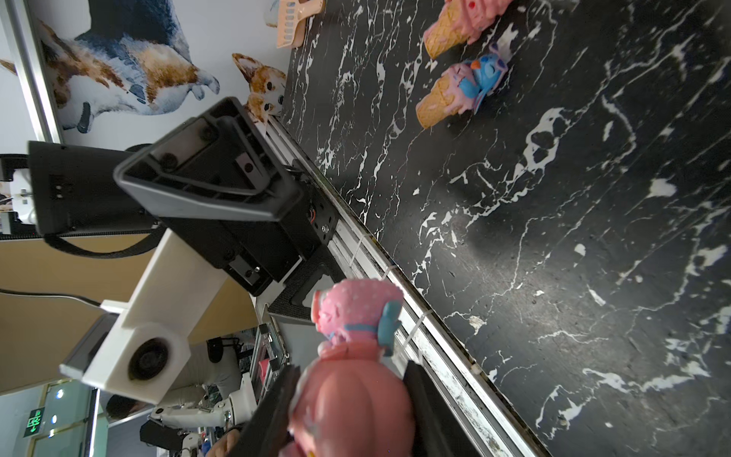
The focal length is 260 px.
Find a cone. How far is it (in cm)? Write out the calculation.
Pixel: (430, 108)
Opposite edges: (417, 112), (451, 93)
Apparent size = sqrt((451 - 417)^2 + (112 - 93)^2) = 39 px
True size ≈ 3.4 cm
Distance from the camera = focal length * true size / apparent size = 260 * 3.4 / 39 = 22.7 cm
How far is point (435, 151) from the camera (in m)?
0.272
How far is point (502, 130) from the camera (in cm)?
21.8
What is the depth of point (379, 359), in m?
0.084
